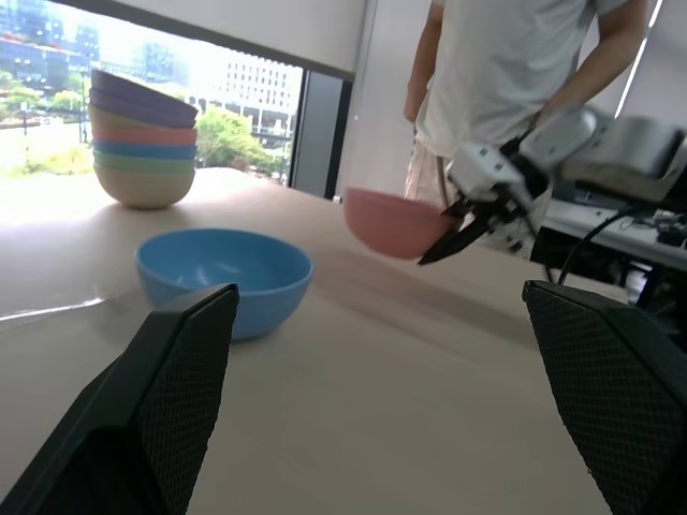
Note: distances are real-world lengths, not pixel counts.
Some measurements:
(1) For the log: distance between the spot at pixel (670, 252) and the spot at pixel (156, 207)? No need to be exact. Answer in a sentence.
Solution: A string stretched from the spot at pixel (670, 252) to the spot at pixel (156, 207) would measure 1.09 metres.
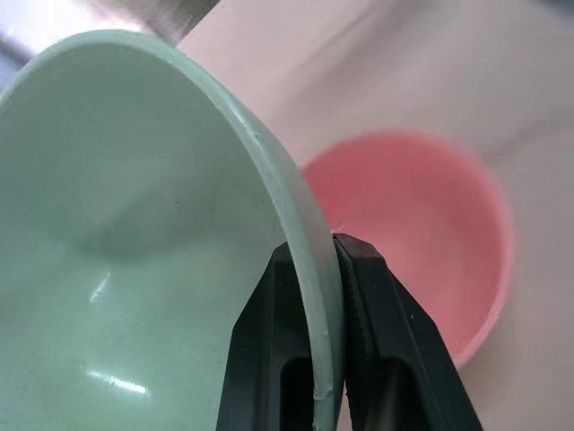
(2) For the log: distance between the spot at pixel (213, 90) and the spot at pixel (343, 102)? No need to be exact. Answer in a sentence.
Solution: A string stretched from the spot at pixel (213, 90) to the spot at pixel (343, 102) would measure 0.24 metres.
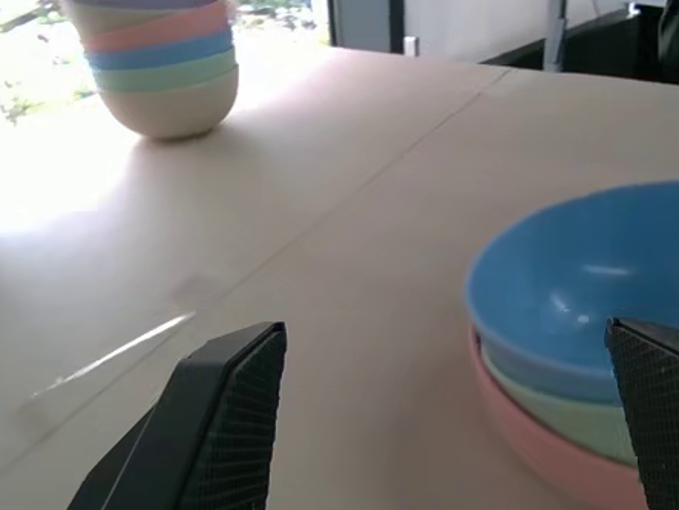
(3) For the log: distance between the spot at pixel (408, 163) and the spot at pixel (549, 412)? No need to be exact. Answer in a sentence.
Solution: A string stretched from the spot at pixel (408, 163) to the spot at pixel (549, 412) would measure 0.33 metres.
